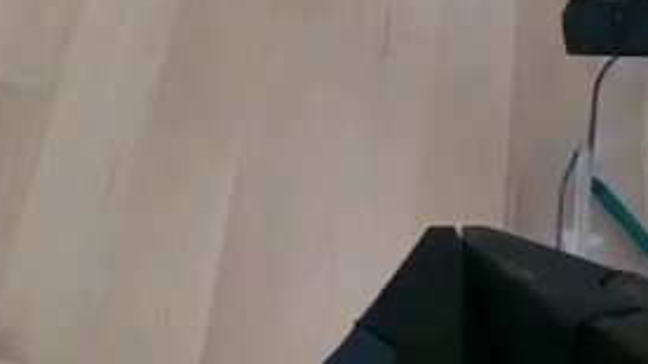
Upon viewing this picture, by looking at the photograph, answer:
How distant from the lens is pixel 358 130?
0.403 metres

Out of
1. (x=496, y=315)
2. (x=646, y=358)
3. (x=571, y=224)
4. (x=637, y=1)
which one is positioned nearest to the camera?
(x=646, y=358)

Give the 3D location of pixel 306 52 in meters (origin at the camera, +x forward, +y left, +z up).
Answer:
(0.412, 0.009, 0.070)

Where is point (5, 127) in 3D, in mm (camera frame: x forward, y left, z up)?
(377, 153, 27)

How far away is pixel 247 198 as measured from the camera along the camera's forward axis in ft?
1.259

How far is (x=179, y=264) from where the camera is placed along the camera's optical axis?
14.53 inches

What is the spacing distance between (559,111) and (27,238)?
28.5 cm

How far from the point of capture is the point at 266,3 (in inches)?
16.42

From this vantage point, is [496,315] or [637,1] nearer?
[496,315]

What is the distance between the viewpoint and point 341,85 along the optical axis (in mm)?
409

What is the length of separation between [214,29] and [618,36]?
23.2 cm

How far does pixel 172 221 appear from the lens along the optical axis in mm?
375

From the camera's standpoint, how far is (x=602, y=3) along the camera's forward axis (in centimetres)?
23.8

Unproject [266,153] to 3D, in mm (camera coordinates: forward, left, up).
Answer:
(392, 28, 15)

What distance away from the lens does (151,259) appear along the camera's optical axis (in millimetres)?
368

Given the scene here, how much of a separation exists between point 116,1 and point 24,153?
3.68 inches

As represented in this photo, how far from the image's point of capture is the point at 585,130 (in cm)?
42.2

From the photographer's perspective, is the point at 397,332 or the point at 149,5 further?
the point at 149,5

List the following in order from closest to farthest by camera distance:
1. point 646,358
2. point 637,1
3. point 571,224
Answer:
point 646,358 → point 637,1 → point 571,224

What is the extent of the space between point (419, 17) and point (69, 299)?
23.5 centimetres

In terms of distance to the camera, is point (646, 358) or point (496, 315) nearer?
point (646, 358)

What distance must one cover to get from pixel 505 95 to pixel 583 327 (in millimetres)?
371

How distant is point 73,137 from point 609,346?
1.159 feet
